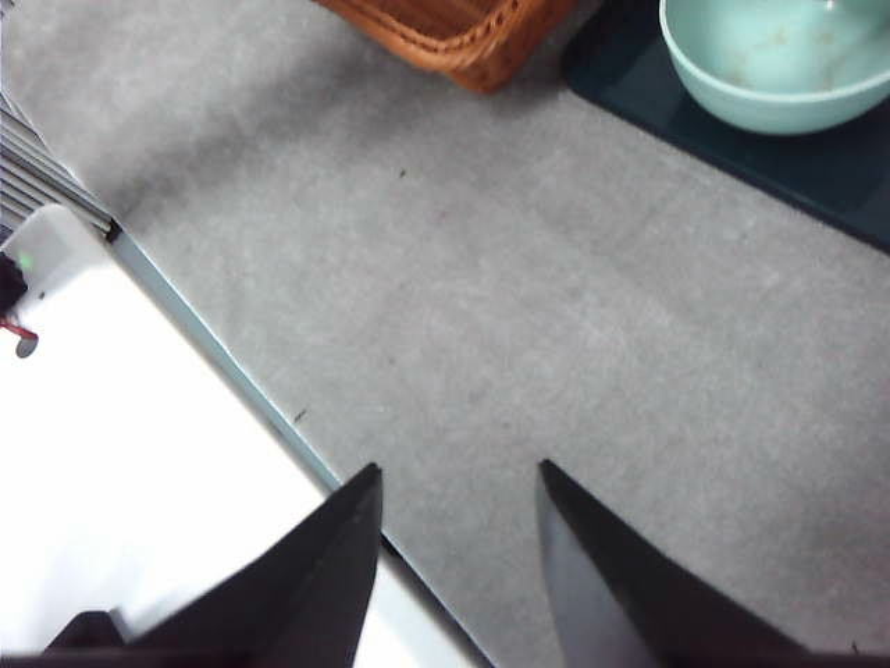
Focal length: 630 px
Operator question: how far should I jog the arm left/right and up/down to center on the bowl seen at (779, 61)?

16.8 cm to the right, then 8.5 cm up

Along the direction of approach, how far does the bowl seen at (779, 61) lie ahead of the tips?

25.2 cm

